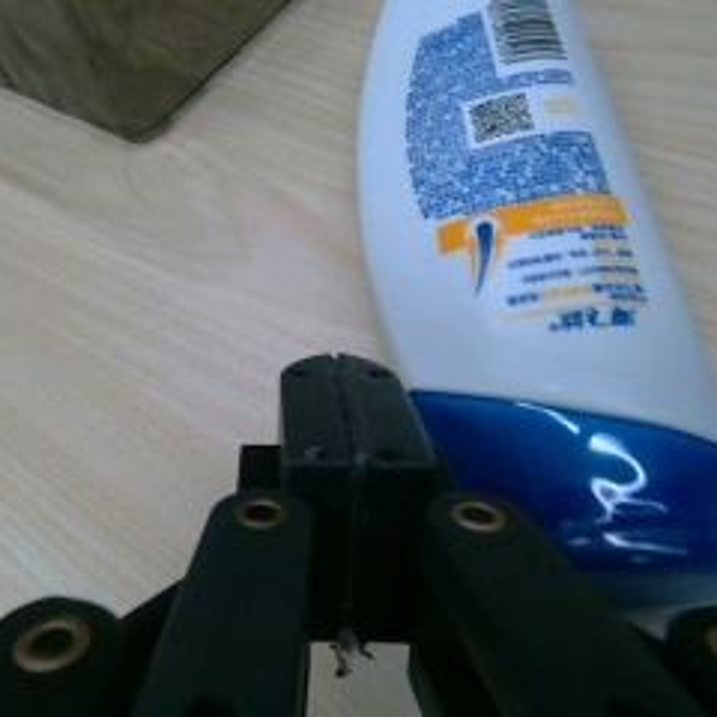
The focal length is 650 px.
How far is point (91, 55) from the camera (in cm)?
18.5
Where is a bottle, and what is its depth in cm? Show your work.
Position in the image: (539, 327)
Opposite edges: (394, 359), (668, 257)
Apparent size = sqrt((668 - 394)^2 + (359 - 257)^2) = 292 px
Actual size ≈ 5.5 cm
Distance from the camera = focal length * actual size / apparent size = 650 * 5.5 / 292 = 12.2 cm
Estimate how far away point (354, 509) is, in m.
0.075
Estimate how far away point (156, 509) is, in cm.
14.8
